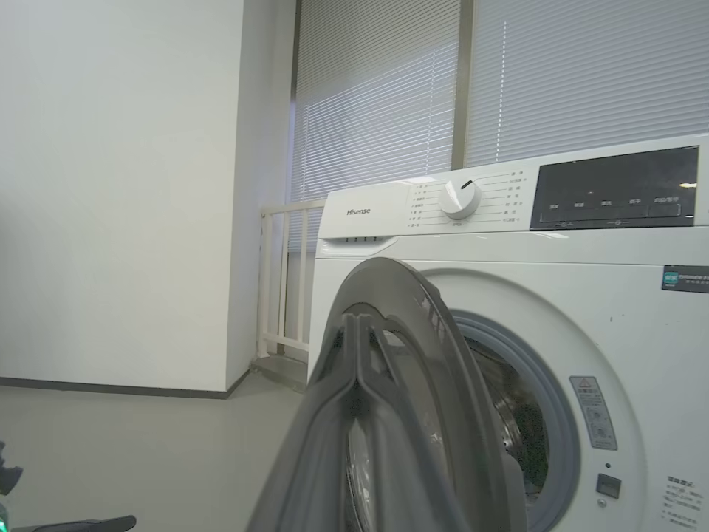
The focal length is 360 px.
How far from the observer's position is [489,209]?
41.3cm

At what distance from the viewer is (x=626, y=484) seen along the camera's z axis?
1.199ft

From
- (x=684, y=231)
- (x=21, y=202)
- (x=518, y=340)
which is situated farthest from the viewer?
(x=21, y=202)

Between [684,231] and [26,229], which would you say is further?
[26,229]

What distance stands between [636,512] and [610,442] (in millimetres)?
69

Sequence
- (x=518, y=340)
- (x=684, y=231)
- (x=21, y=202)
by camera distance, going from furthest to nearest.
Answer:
(x=21, y=202), (x=518, y=340), (x=684, y=231)

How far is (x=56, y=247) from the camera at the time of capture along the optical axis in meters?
1.384

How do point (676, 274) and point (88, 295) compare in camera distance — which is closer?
point (676, 274)

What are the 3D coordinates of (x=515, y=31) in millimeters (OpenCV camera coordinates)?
(481, -698, 1072)

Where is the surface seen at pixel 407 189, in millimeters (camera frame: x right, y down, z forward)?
(69, -99, 474)

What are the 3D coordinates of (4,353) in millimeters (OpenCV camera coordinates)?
(-1408, 352, 1379)

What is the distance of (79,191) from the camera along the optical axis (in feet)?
4.526

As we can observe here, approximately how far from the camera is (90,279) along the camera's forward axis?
1410 millimetres

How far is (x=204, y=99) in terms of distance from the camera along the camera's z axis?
1.399 meters

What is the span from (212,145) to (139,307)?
2.360ft

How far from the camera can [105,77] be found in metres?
1.359

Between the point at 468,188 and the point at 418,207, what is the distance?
68 millimetres

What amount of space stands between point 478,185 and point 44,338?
1737mm

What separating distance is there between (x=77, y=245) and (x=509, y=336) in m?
1.613

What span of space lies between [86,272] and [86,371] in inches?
15.91

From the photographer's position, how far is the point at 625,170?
0.346 metres

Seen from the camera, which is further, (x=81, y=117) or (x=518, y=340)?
(x=81, y=117)

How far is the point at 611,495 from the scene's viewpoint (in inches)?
14.74
